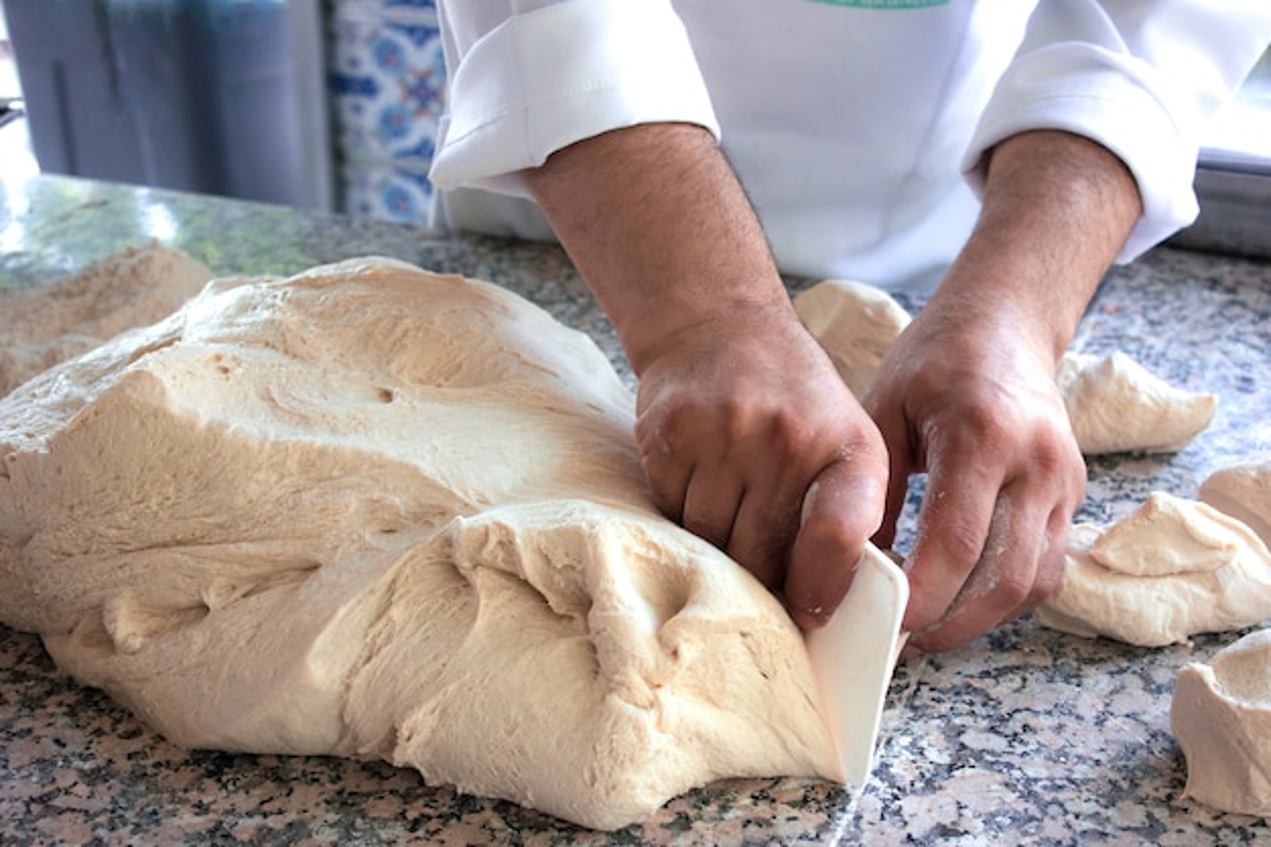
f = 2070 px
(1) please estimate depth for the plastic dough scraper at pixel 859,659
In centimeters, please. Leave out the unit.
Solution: 85.4
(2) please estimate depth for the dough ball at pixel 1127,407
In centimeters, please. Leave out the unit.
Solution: 108.9
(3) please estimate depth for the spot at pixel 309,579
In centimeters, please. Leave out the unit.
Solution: 88.8
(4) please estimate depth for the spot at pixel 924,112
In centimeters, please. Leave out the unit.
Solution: 125.1
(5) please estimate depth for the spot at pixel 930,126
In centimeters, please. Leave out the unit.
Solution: 125.7
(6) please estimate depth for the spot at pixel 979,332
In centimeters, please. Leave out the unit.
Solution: 96.6
